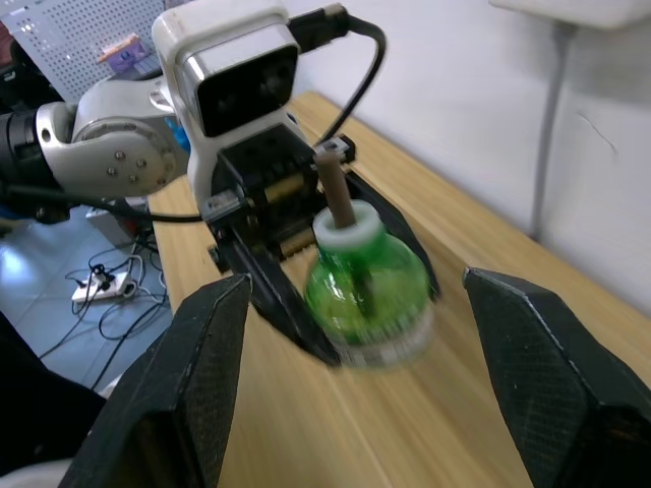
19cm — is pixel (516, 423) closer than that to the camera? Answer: Yep
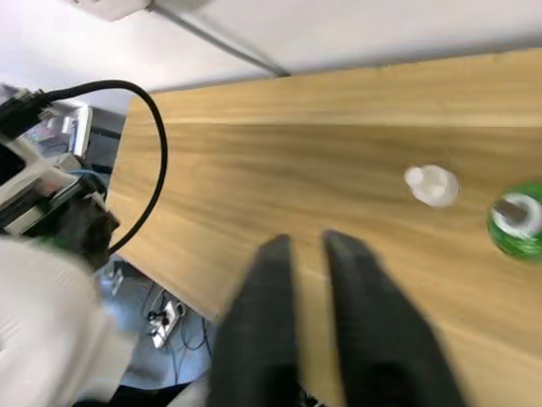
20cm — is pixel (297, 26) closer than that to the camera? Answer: Nope
